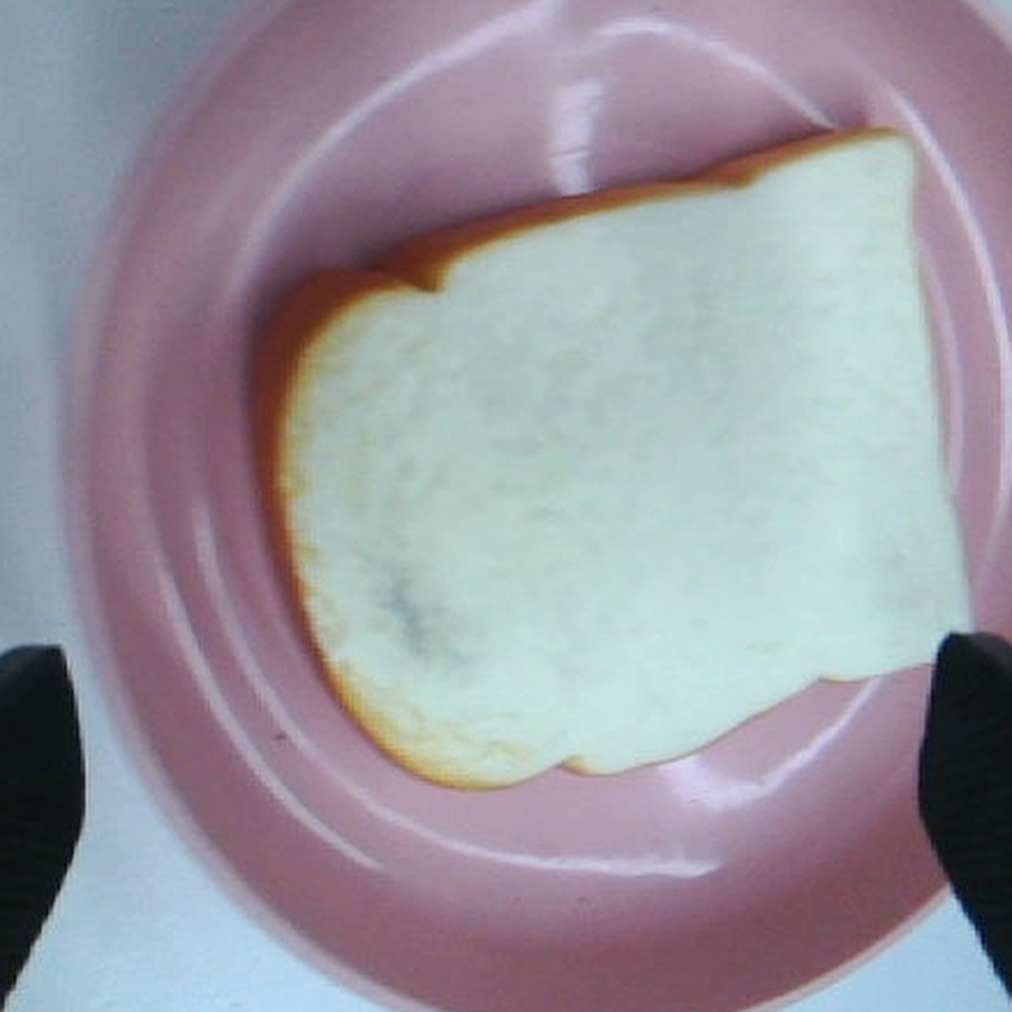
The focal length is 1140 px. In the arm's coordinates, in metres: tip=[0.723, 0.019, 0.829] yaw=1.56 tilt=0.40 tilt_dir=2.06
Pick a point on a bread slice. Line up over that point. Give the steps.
Bread slice: at (606, 484)
Going straight down, the gripper lands at: (344, 541)
Error right in the picture ≈ 0.047 m
Error up in the picture ≈ 0.008 m
Picture right, in the arm's axes = (cos(yaw), sin(yaw)) = (cos(1.56), sin(1.56)) = (0.011, 1.000)
Picture up, in the arm's axes = (-sin(yaw), cos(yaw)) = (-1.000, 0.011)
Move = error right × picture right + error up × picture up = 0.047 × (0.011, 1.000) + 0.008 × (-1.000, 0.011) = (-0.007, 0.047) m
Target = tip + move = (0.723, 0.019) + (-0.007, 0.047) = (0.716, 0.066) m
Distance to move = √((-0.007)² + 0.047²) = 0.048 m
Lined up to begin with (within 0.02 m)? 0.048 ≥ 0.02, so no
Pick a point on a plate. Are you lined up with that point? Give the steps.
Plate: at (451, 68)
Going straight down, the gripper lands at: (344, 541)
Error right in the picture ≈ 0.023 m
Error up in the picture ≈ 0.077 m
Picture right, in the arm's axes = (cos(yaw), sin(yaw)) = (cos(1.56), sin(1.56)) = (0.011, 1.000)
Picture up, in the arm's axes = (-sin(yaw), cos(yaw)) = (-1.000, 0.011)
Move = error right × picture right + error up × picture up = 0.023 × (0.011, 1.000) + 0.077 × (-1.000, 0.011) = (-0.077, 0.024) m
Target = tip + move = (0.723, 0.019) + (-0.077, 0.024) = (0.646, 0.043) m
Distance to move = √((-0.077)² + 0.024²) = 0.081 m
Lined up (within 0.02 m)? 0.081 ≥ 0.02, so no
